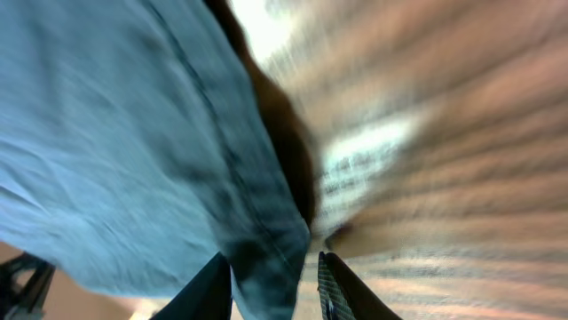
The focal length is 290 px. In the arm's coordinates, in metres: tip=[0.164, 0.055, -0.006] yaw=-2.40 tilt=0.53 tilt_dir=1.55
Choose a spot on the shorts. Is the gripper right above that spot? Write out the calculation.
Shorts: at (114, 133)
Spot straight below the gripper: (282, 260)
Gap right in the picture ≈ -0.064 m
Gap up in the picture ≈ 0.028 m
Picture right, in the arm's axes = (cos(yaw), sin(yaw)) = (cos(-2.40), sin(-2.40)) = (-0.737, -0.675)
Picture up, in the arm's axes = (-sin(yaw), cos(yaw)) = (0.675, -0.737)
Move = gap right × picture right + gap up × picture up = -0.064 × (-0.737, -0.675) + 0.028 × (0.675, -0.737) = (0.066, 0.023) m
Target = tip + move = (0.164, 0.055) + (0.066, 0.023) = (0.230, 0.078) m
Length of the move = √(0.066² + 0.023²) = 0.070 m
Lined up (within 0.02 m)? 0.070 ≥ 0.02, so no
